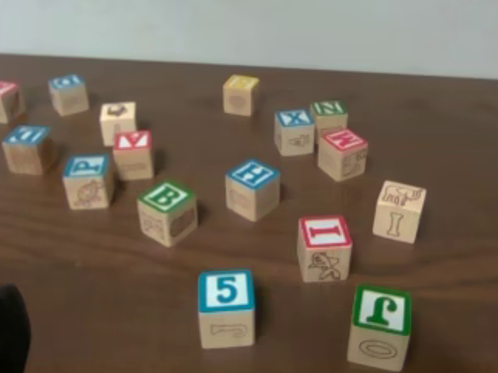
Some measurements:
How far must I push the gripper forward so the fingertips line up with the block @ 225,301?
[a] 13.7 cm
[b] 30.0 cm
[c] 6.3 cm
a
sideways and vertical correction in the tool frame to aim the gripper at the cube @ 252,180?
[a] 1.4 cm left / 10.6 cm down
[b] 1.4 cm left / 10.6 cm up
a
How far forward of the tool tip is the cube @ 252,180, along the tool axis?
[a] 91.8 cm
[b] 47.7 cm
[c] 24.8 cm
c
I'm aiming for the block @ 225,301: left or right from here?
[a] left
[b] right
a
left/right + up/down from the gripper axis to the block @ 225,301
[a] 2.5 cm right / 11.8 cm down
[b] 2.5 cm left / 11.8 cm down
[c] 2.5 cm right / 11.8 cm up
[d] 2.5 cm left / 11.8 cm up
b
